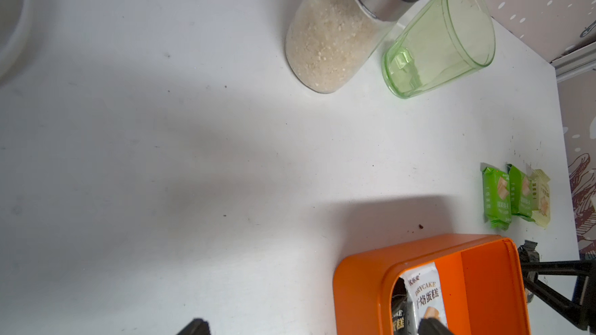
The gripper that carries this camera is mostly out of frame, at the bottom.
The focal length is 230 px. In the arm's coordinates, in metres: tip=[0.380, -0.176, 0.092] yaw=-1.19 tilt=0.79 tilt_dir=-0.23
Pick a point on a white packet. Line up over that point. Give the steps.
White packet: at (425, 295)
Where the gripper would land: (261, 289)
Offset right in the image: about 0.128 m
Offset up in the image: about -0.011 m
Image right, in the arm's axes = (cos(yaw), sin(yaw)) = (cos(-1.19), sin(-1.19)) = (0.372, -0.928)
Image up, in the arm's axes = (-sin(yaw), cos(yaw)) = (0.928, 0.372)
Move = offset right * image right + offset up * image up = 0.128 * (0.372, -0.928) + (-0.011) * (0.928, 0.372) = (0.037, -0.123) m
New position = tip + move = (0.380, -0.176) + (0.037, -0.123) = (0.417, -0.299) m
Length of the move = sqrt(0.037^2 + (-0.123)^2) = 0.128 m
Already lined up (within 0.02 m)? 0.128 >= 0.02, so no
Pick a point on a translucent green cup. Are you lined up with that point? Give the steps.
Translucent green cup: at (440, 48)
Where the gripper would land: (261, 289)
Offset right in the image: about 0.122 m
Offset up in the image: about 0.178 m
Image right, in the arm's axes = (cos(yaw), sin(yaw)) = (cos(-1.19), sin(-1.19)) = (0.372, -0.928)
Image up, in the arm's axes = (-sin(yaw), cos(yaw)) = (0.928, 0.372)
Move = offset right * image right + offset up * image up = 0.122 * (0.372, -0.928) + 0.178 * (0.928, 0.372) = (0.211, -0.047) m
New position = tip + move = (0.380, -0.176) + (0.211, -0.047) = (0.591, -0.223) m
Length of the move = sqrt(0.211^2 + (-0.047)^2) = 0.216 m
Lined up (within 0.02 m)? 0.216 >= 0.02, so no
